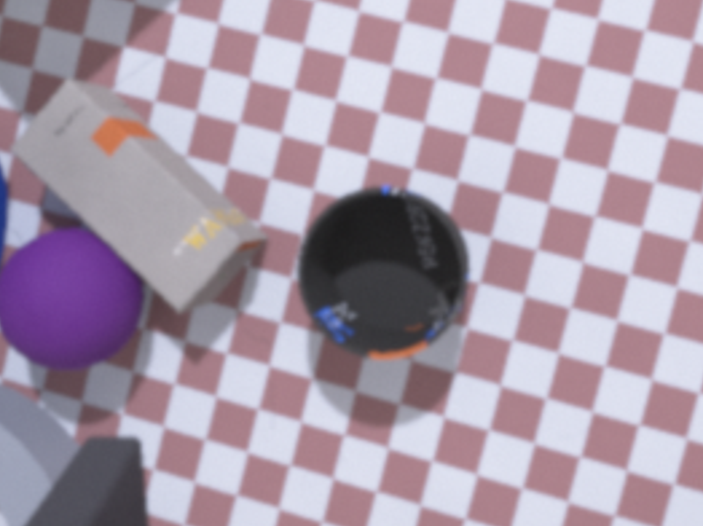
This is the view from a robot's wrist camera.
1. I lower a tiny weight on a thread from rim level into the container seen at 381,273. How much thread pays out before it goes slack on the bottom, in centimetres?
3
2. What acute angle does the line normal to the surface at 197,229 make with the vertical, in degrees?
1
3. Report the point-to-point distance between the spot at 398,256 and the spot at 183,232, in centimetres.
6
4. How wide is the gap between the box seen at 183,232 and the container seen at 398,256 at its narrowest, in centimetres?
2
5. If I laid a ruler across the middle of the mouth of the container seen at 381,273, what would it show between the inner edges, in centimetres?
4
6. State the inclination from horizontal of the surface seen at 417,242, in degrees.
0
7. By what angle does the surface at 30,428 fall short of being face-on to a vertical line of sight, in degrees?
90
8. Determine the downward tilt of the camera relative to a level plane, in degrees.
77
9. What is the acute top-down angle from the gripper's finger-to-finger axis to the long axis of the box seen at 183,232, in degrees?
43
